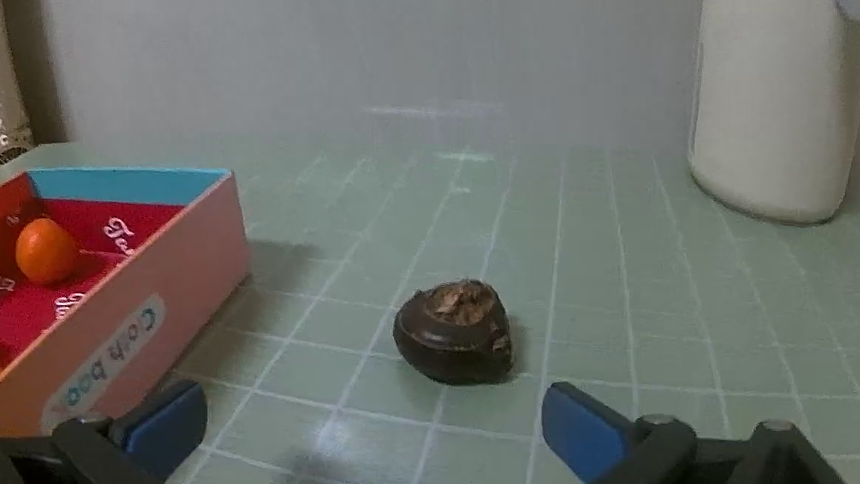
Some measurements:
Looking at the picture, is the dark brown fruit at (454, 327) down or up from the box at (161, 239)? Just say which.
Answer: down
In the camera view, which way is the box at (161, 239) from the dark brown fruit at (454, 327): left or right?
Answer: left
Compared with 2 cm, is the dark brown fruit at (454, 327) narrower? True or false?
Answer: false
